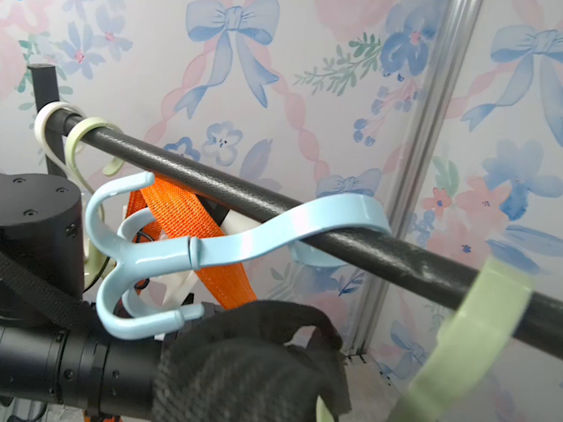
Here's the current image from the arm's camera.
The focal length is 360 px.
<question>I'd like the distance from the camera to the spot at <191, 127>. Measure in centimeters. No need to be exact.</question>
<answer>about 55 cm</answer>
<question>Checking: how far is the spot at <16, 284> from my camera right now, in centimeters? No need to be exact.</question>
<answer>about 15 cm</answer>
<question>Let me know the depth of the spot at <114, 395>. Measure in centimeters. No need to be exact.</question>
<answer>about 19 cm</answer>
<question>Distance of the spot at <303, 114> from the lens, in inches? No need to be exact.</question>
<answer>about 25 in</answer>
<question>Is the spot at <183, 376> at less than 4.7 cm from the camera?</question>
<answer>no</answer>
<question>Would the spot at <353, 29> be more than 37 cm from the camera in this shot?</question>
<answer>yes</answer>
